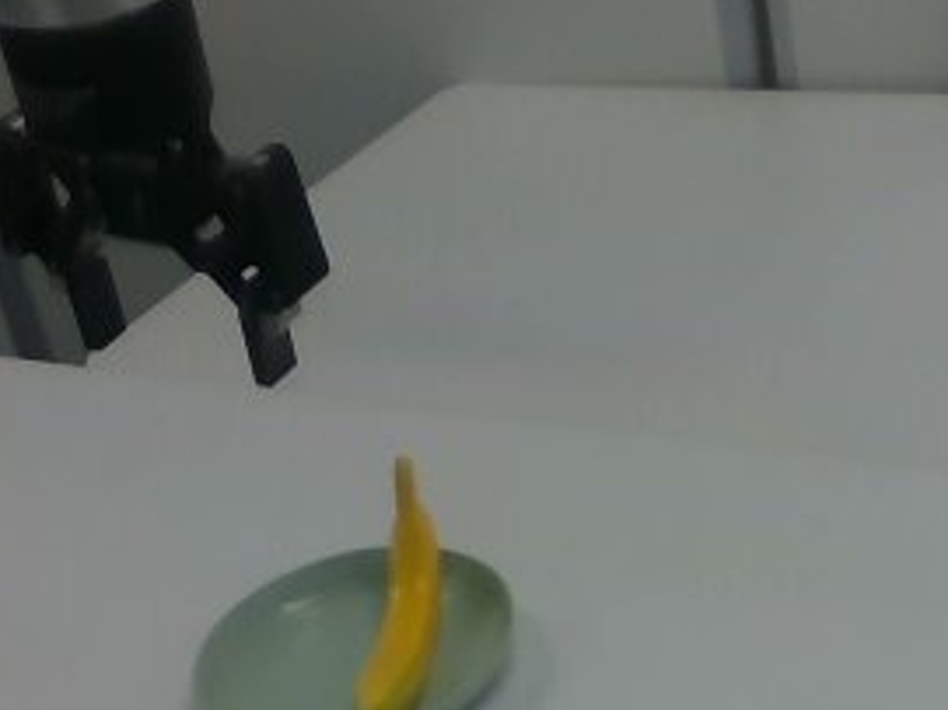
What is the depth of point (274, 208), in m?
0.834
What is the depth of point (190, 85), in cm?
82.2
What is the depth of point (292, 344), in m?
0.884
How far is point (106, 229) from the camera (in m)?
0.875
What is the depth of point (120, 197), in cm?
85.9
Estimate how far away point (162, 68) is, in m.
0.808
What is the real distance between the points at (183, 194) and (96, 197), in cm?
4.0
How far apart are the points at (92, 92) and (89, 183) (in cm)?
5.9
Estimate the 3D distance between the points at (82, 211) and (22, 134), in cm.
4.5
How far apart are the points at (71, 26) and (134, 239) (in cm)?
10.5
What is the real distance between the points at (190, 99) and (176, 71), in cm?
1.3
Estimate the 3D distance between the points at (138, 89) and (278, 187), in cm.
6.5
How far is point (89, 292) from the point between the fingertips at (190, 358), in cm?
5.2
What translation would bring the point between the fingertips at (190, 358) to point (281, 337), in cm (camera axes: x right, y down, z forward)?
4.5, -0.5, -4.0
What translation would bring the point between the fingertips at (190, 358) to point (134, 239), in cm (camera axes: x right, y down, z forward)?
-1.5, -4.5, -4.4
